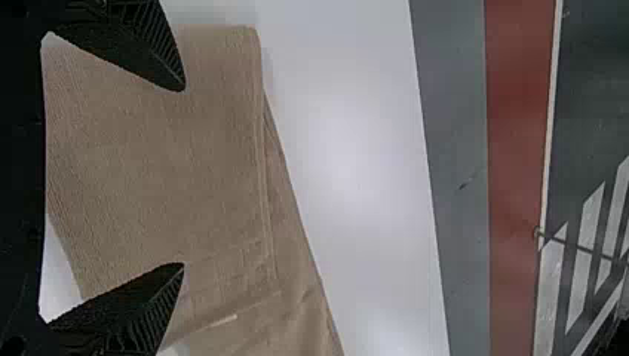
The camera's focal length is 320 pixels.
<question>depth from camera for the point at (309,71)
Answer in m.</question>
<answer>0.33 meters</answer>
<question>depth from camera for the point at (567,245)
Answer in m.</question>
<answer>3.40 meters</answer>
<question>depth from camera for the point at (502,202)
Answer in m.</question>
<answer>2.40 meters</answer>
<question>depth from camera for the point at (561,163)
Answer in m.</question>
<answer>2.82 meters</answer>
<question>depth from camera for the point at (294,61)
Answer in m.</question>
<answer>0.32 meters</answer>
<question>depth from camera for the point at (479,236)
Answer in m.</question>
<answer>2.34 meters</answer>
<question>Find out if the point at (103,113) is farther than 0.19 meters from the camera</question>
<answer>Yes</answer>
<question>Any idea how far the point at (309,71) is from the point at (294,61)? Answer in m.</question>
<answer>0.02 meters</answer>
